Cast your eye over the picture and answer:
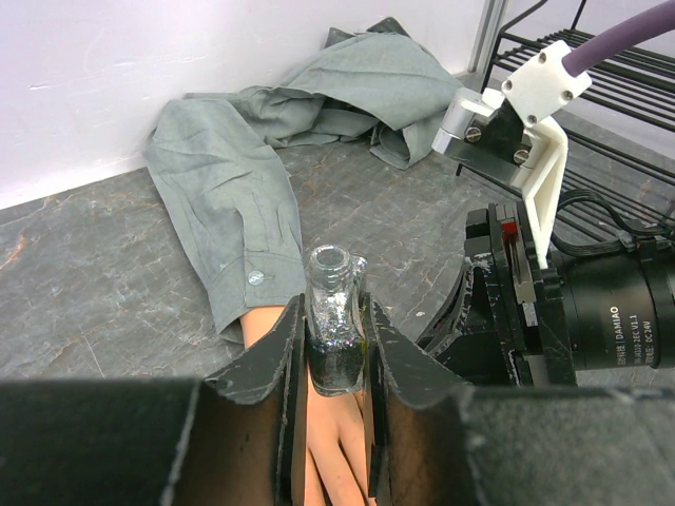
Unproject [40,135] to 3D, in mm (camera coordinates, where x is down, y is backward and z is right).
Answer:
(-126, -433, -321)

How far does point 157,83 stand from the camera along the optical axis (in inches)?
18.79

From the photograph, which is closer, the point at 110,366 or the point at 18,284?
the point at 110,366

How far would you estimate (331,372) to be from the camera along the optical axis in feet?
0.384

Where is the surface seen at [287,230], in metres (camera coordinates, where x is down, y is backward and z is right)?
(-0.022, -0.377, -0.051)

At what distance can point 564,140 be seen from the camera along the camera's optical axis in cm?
14.9

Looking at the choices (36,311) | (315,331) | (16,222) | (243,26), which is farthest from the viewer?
(243,26)

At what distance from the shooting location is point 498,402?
3.6 centimetres

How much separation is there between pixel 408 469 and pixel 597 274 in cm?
14.8

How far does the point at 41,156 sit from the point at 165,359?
0.971ft

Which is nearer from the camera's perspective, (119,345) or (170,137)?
(119,345)

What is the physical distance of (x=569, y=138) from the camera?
591mm

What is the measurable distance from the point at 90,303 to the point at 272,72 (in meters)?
0.377

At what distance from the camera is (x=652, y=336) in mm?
161

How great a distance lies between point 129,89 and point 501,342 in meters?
0.477

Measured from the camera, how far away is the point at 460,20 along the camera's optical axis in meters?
0.727

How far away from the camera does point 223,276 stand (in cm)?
33.2

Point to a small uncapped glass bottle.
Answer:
[334,307]
